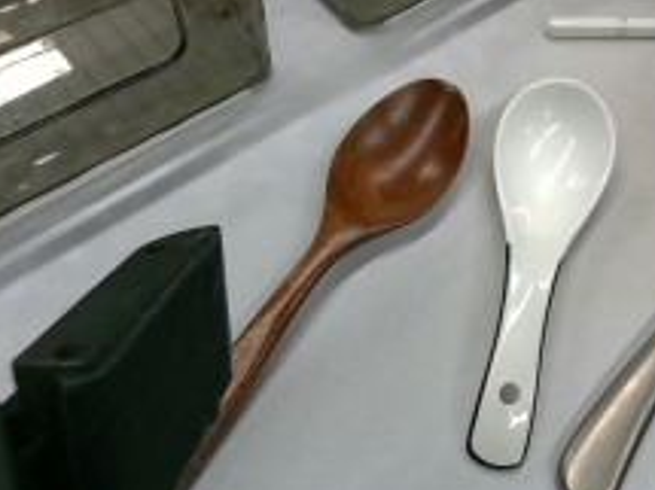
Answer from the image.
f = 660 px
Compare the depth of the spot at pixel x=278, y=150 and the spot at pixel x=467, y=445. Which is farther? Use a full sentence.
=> Between the spot at pixel x=278, y=150 and the spot at pixel x=467, y=445, the object deeper in the scene is the spot at pixel x=278, y=150.
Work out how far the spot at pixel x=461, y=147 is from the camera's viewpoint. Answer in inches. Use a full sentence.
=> The estimated depth of the spot at pixel x=461, y=147 from the camera is 9.0 in.
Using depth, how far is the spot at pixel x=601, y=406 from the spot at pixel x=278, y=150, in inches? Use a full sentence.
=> A string stretched from the spot at pixel x=601, y=406 to the spot at pixel x=278, y=150 would measure 5.6 in.
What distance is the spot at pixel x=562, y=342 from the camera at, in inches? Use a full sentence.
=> Seen from the camera, the spot at pixel x=562, y=342 lies at a depth of 8.1 in.
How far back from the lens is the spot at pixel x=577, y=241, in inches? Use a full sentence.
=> Measured from the camera, the spot at pixel x=577, y=241 is 8.8 in away.
